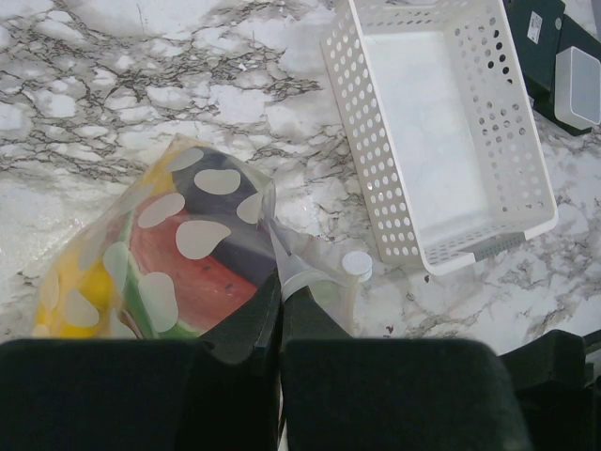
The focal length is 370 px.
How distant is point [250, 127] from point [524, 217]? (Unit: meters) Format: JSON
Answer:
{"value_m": 0.352}
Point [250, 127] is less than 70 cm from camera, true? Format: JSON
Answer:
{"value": true}
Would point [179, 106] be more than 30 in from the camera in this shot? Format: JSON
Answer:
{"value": false}
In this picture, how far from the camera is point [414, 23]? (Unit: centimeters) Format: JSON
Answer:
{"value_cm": 45.1}
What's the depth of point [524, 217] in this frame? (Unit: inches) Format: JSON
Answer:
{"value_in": 18.0}
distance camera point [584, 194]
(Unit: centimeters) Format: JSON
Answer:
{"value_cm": 58.0}
